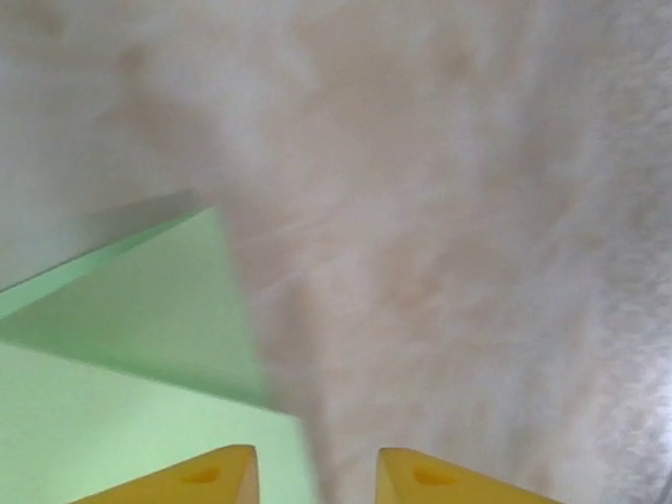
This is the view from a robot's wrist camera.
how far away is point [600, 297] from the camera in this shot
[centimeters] 35
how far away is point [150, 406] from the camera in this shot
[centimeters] 13
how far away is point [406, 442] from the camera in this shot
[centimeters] 20
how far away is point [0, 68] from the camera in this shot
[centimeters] 10
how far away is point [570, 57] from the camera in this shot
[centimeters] 29
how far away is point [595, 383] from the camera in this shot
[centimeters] 35
